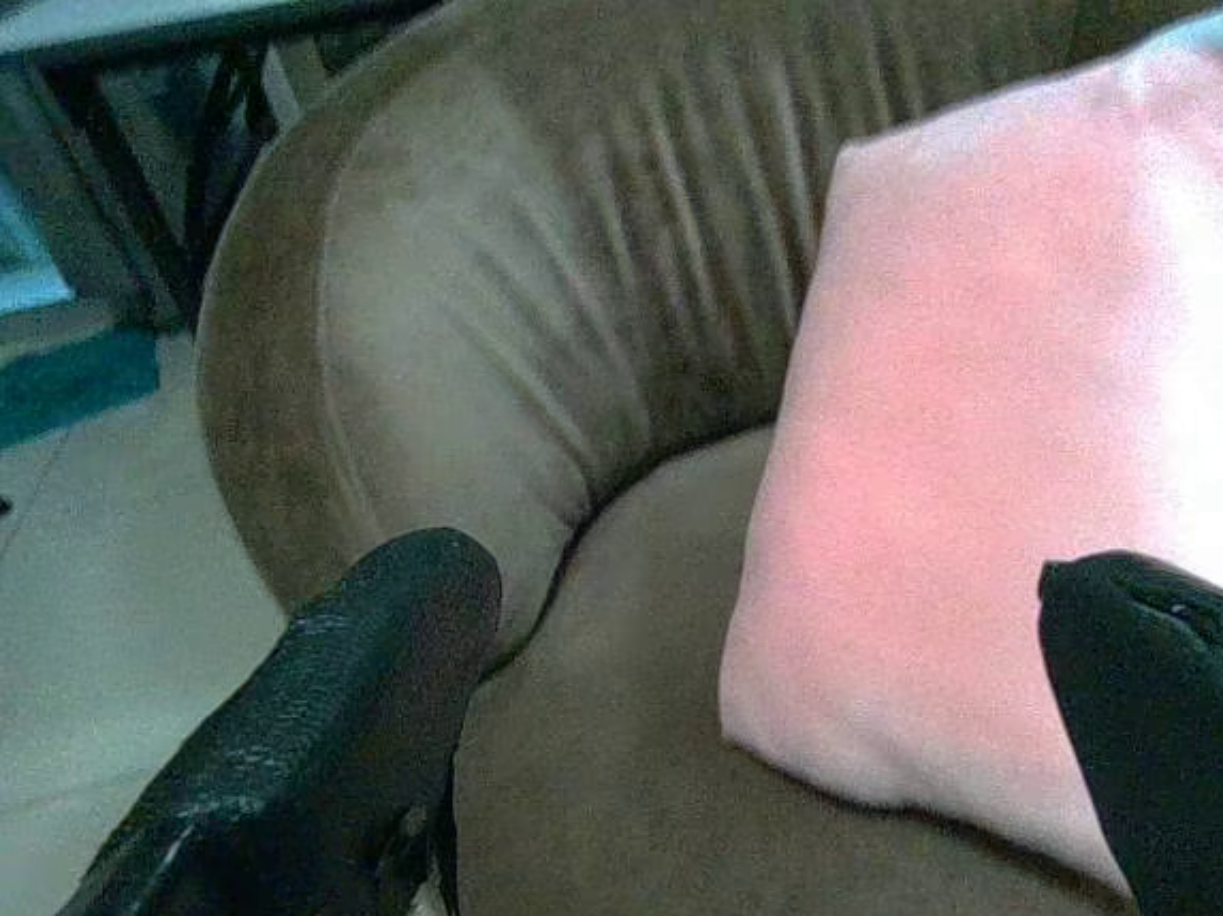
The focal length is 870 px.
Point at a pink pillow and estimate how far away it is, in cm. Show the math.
Position in the image: (1051, 351)
Opposite edges: (950, 814), (1131, 51)
Size in the image = √((1131 - 950)² + (814 - 51)²) = 784 px
Actual size ≈ 37.6 cm
Distance from the camera = focal length · actual size / size in the image = 870 · 37.6 / 784 = 41.7 cm
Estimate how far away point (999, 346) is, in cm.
40.8
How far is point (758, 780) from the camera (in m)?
0.491
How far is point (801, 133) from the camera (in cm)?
66.5
